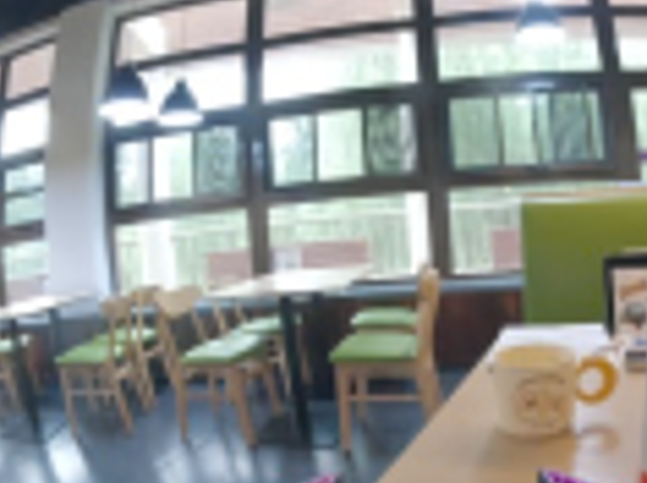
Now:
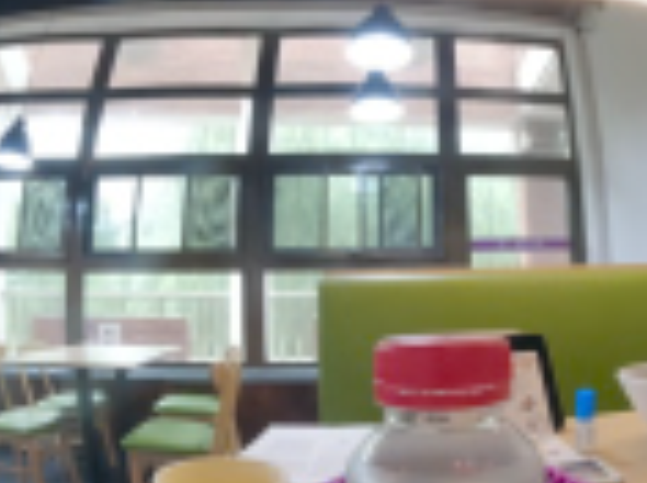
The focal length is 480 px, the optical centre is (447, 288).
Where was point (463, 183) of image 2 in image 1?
[627, 98]
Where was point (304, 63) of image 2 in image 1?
out of view
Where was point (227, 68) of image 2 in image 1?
[382, 4]
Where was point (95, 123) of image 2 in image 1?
[257, 71]
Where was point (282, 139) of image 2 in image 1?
[450, 66]
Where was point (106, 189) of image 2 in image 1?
[280, 128]
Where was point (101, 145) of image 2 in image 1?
[267, 90]
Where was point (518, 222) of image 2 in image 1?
out of view
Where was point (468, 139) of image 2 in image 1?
[627, 55]
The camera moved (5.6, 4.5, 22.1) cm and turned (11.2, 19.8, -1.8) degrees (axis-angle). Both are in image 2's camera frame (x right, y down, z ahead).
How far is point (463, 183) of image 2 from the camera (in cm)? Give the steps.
Same point in image 1: (627, 98)
Lens distortion: too large to triangulate
Depth by eye ≈ 328.1 cm
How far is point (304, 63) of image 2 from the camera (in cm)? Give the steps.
Same point in image 1: out of view, so can't triangulate
Depth by eye ≈ 309.2 cm
